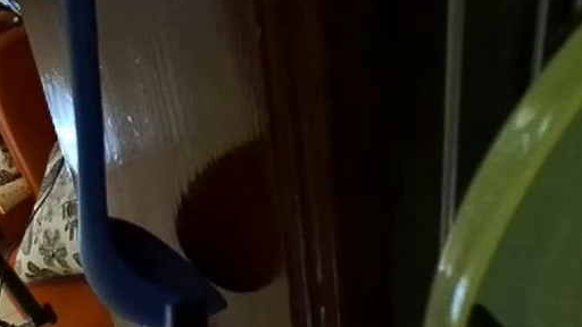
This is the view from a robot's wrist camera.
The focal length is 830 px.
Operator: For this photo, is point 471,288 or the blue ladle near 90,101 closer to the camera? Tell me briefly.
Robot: Should be point 471,288.
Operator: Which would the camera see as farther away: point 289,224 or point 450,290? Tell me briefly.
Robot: Point 289,224 is the more distant one.
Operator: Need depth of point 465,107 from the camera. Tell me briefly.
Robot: Around 29.8 cm.
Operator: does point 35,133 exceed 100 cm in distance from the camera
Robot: yes
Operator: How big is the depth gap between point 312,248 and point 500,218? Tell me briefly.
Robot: By about 19.4 cm.
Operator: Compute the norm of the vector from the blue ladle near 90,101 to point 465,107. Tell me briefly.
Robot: Straight line: 14.6 cm.
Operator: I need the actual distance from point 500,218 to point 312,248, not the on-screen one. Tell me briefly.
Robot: It comes to 19.8 cm.
